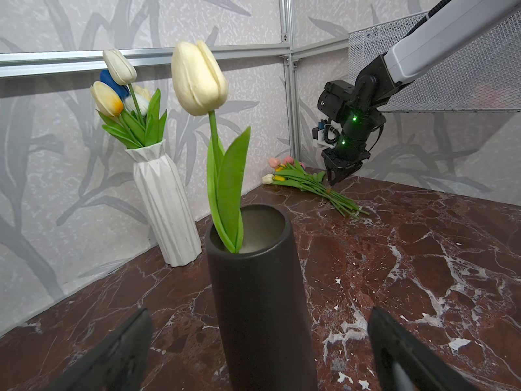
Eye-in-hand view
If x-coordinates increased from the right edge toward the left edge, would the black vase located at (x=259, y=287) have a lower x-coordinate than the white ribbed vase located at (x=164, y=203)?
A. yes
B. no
A
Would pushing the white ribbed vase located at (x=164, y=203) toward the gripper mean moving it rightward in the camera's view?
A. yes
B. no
A
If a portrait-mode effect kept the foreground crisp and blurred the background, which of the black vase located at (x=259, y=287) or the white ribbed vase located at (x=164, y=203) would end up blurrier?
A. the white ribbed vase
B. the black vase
A
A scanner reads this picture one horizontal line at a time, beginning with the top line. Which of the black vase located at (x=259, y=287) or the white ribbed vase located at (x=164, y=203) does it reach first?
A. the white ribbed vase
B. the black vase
A
